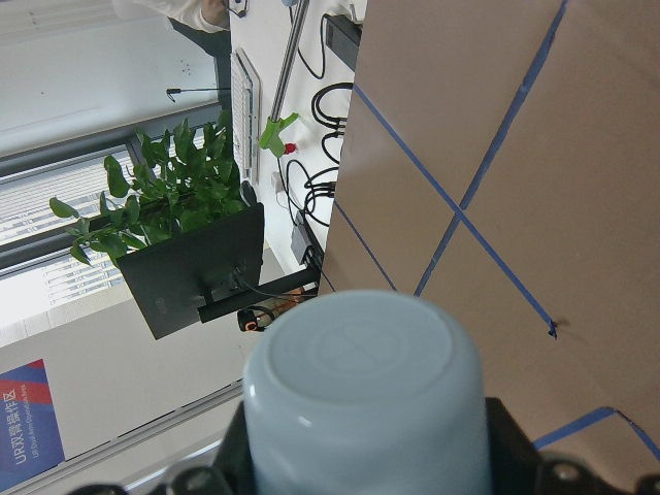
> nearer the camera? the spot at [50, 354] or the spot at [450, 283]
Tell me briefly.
The nearer one is the spot at [450, 283].
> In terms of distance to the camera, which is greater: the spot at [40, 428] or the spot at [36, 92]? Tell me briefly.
The spot at [36, 92], I'd say.
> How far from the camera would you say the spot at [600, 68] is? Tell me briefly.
Looks like 0.34 m.
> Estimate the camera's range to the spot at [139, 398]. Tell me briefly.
Its depth is about 2.35 m.
